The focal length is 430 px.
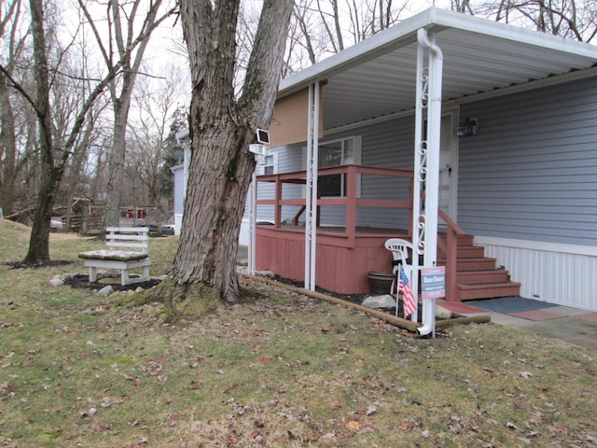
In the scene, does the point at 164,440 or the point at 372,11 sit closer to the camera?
the point at 164,440

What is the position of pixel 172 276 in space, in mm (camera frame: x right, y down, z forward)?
(-1492, 622, 5055)

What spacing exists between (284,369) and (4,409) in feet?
6.26

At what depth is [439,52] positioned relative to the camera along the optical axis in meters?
4.21

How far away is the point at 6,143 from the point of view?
20.2 meters

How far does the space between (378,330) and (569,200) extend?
3371mm

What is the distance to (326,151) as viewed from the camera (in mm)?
10438

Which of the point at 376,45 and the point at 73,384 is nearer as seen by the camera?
the point at 73,384

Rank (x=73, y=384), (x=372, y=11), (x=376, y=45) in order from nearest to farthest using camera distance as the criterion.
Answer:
(x=73, y=384)
(x=376, y=45)
(x=372, y=11)

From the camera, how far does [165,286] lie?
5094 mm

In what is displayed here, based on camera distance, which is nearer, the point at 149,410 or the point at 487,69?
the point at 149,410

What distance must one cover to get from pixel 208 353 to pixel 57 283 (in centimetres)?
391

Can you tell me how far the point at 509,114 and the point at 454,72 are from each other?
134 cm

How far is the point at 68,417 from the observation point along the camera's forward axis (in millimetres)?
2672

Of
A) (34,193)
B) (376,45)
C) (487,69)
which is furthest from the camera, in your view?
(34,193)

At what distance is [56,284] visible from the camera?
21.0 feet

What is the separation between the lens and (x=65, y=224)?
2150 centimetres

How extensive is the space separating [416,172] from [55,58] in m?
12.8

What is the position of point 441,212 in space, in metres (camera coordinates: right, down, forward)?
(1.91, -0.16, 5.72)

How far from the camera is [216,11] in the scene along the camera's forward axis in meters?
4.86

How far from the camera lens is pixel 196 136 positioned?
4.92m

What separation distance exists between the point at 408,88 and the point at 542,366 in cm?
450

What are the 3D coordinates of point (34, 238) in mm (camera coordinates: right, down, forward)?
(-5372, 294, 8695)
